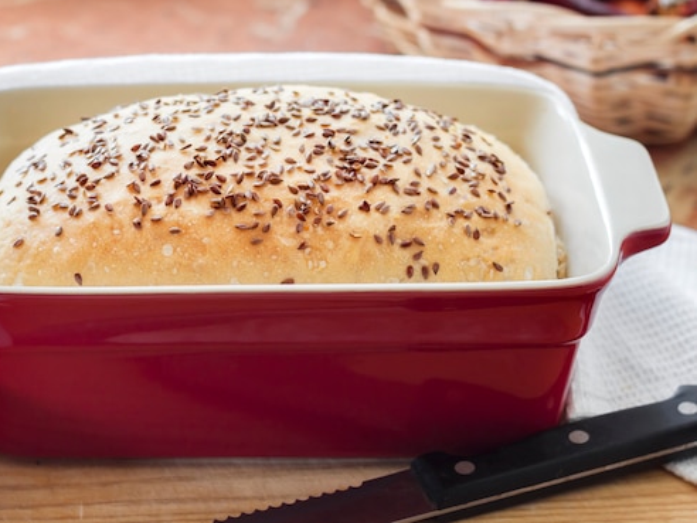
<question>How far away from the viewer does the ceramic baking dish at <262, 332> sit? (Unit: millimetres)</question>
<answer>617 mm</answer>
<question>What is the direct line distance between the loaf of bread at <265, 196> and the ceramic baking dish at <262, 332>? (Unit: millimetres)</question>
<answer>66 mm</answer>
